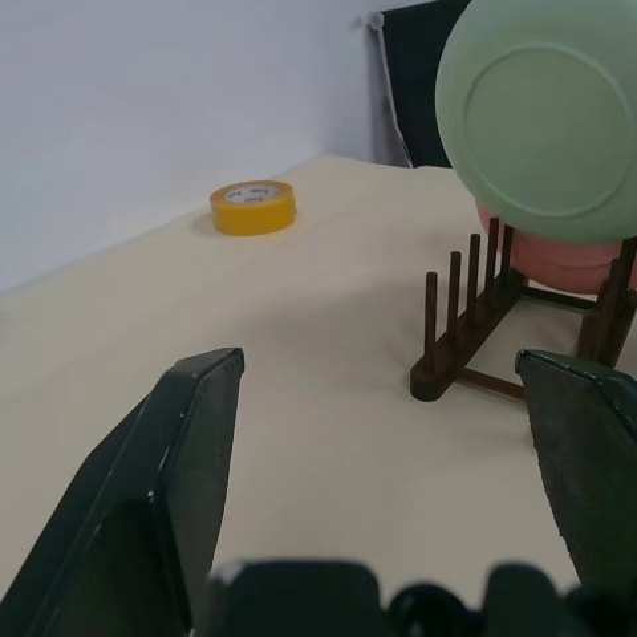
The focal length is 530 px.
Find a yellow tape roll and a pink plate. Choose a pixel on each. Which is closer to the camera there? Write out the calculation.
Yellow tape roll: pixel (250, 206), depth ≈ 61.3 cm
Pink plate: pixel (562, 266), depth ≈ 36.3 cm
Depths: 36.3 < 61.3
Closer: pink plate
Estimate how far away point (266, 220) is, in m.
0.623
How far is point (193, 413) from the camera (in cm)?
7.1
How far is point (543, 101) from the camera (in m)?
0.253
